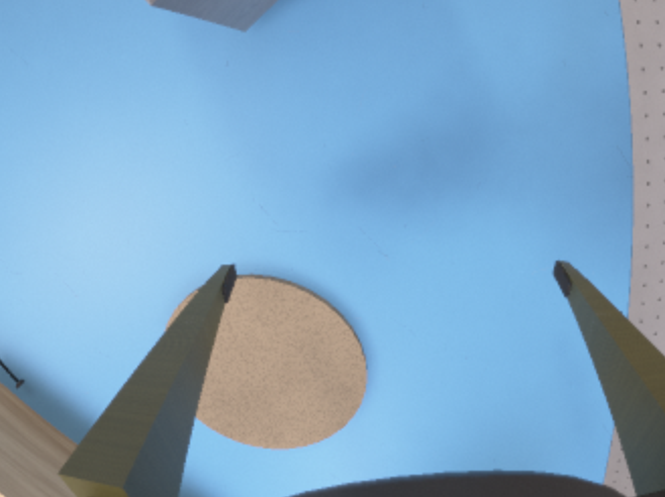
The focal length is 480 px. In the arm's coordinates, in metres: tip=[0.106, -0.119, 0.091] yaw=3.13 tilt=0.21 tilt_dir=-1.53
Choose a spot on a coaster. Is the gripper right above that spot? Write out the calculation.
Coaster: pixel (279, 366)
Going straight down, the gripper lands at: (392, 227)
Offset right in the picture ~ -0.051 m
Offset up in the picture ~ -0.067 m
Picture right, in the arm's axes = (cos(yaw), sin(yaw)) = (cos(3.13), sin(3.13)) = (-1.000, 0.012)
Picture up, in the arm's axes = (-sin(yaw), cos(yaw)) = (-0.012, -1.000)
Move = offset right * picture right + offset up * picture up = -0.051 * (-1.000, 0.012) + (-0.067) * (-0.012, -1.000) = (0.052, 0.066) m
New position = tip + move = (0.106, -0.119) + (0.052, 0.066) = (0.158, -0.053) m
Distance to move = sqrt(0.052**2 + 0.066**2) = 0.084 m
Lined up (within 0.02 m)? 0.084 >= 0.02, so no
